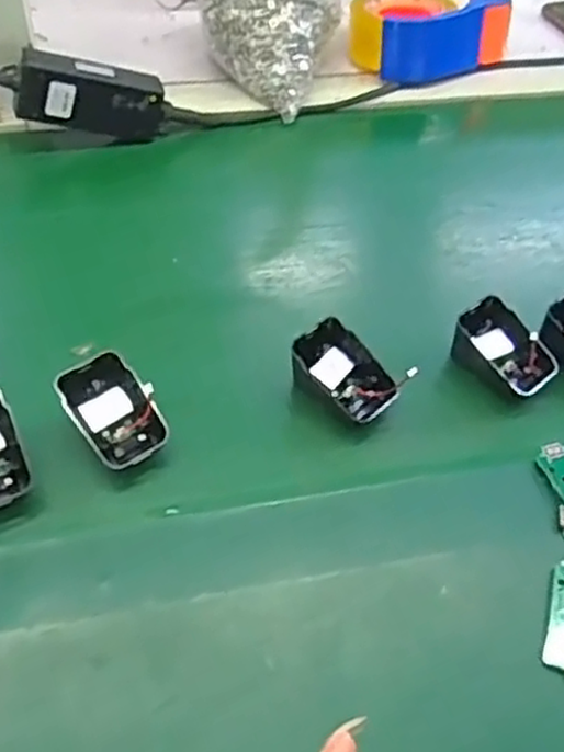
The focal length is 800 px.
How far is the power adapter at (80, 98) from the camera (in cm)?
65.9
